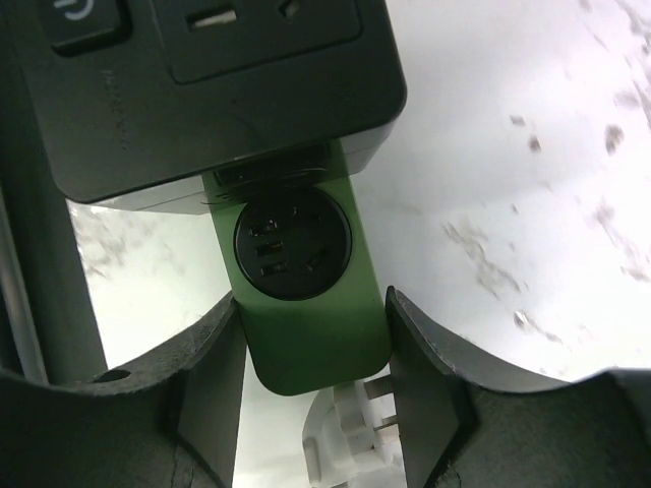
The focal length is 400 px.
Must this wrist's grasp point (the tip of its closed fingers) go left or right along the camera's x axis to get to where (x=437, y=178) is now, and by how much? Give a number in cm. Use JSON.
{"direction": "right", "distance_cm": 4.7}

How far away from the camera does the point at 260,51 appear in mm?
63

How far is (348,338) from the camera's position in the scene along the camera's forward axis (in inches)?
5.00

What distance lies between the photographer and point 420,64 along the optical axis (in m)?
0.155

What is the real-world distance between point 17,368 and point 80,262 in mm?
47

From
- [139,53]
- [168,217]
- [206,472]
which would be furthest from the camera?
[168,217]

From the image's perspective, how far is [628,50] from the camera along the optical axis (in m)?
0.160

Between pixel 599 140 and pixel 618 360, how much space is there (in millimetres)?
92

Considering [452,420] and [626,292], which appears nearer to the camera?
[452,420]

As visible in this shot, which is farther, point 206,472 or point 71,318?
point 71,318

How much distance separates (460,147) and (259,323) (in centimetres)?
10.3

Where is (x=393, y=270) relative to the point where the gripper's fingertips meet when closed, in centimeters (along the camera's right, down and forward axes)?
(2.9, -1.0, 0.8)

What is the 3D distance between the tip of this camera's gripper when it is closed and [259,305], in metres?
0.029

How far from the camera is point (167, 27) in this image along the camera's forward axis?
62 mm

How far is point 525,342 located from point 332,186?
106 mm

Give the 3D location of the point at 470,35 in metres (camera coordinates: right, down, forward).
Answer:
(0.058, -0.083, 0.156)

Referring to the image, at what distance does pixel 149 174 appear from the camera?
0.065 m

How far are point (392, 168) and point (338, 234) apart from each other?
4.8 cm

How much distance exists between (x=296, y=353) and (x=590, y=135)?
0.146 metres

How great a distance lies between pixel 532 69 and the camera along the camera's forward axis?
15.8cm

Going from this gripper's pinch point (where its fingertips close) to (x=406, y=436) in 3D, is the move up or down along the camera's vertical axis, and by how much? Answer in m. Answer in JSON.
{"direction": "down", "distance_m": 0.034}

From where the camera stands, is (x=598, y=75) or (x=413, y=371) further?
(x=598, y=75)

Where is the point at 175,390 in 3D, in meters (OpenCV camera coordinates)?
(-0.027, 0.026, 0.072)

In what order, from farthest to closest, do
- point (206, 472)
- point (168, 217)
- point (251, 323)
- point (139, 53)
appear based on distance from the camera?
point (168, 217) → point (251, 323) → point (206, 472) → point (139, 53)

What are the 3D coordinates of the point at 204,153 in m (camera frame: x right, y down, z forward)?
(-0.019, -0.015, 0.065)

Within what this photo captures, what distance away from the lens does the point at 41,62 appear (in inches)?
2.47

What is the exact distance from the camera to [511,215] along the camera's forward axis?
16.0 centimetres
